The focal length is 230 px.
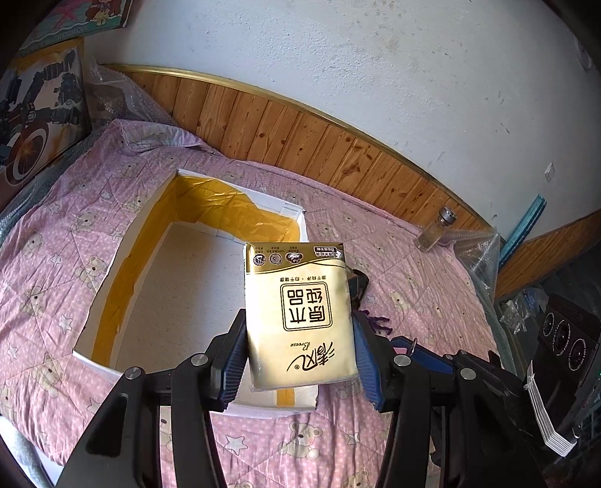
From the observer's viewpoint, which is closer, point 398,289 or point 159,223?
point 159,223

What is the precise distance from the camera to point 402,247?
730 millimetres

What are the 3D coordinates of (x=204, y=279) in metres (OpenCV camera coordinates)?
(-0.156, 0.056, 0.351)

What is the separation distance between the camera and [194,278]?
0.345 meters

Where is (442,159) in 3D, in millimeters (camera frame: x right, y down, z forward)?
(502, -304, 677)

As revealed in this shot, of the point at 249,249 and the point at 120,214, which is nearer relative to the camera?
the point at 249,249

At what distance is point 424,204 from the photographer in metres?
0.802

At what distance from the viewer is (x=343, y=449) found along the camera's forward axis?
0.233m

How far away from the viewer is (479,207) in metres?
0.807

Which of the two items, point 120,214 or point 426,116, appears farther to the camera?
point 426,116

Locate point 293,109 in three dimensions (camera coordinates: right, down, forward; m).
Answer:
(-0.020, -0.380, 0.580)

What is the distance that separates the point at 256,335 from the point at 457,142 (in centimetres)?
87.2

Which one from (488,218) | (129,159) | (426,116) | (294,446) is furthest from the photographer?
(488,218)

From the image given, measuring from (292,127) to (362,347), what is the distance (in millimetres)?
654

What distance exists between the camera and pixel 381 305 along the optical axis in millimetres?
485

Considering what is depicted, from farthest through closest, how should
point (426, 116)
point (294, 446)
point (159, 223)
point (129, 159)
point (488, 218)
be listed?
point (488, 218)
point (426, 116)
point (129, 159)
point (159, 223)
point (294, 446)

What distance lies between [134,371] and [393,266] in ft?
2.119

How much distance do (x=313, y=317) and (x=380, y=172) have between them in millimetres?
722

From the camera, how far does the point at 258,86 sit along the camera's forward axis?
532mm

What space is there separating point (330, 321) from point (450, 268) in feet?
3.061

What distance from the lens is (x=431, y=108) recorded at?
55.8 centimetres

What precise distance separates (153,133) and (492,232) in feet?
4.708

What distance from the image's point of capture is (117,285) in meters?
0.204
